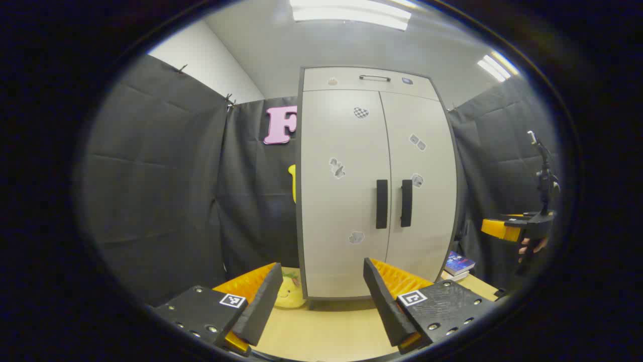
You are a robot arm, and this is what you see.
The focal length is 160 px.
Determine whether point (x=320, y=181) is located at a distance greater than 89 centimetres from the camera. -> no
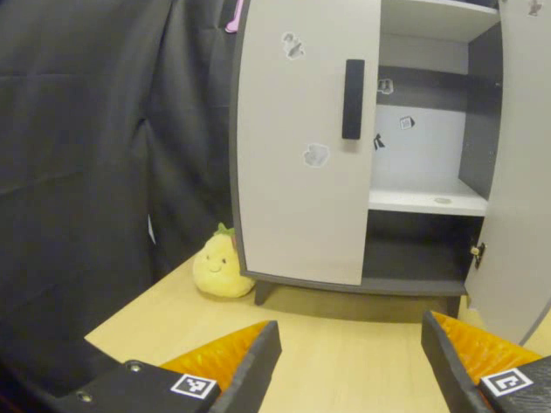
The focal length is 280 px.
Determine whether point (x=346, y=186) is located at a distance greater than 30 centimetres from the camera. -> yes
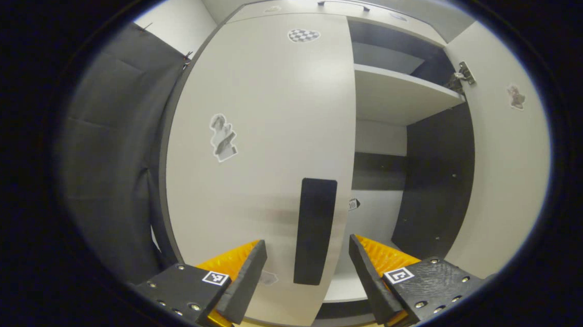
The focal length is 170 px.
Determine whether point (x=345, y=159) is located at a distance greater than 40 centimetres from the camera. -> no
